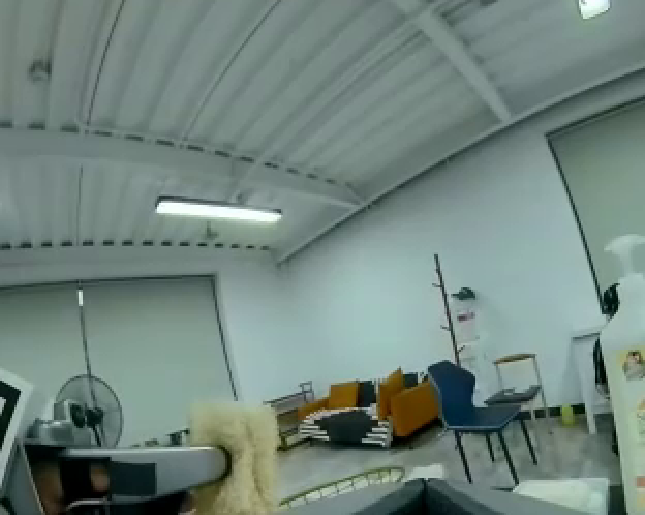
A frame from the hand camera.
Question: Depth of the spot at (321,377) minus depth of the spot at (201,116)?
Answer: 186 cm

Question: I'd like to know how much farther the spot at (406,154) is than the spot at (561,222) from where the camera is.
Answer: 111 cm

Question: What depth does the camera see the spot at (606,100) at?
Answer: 203 cm

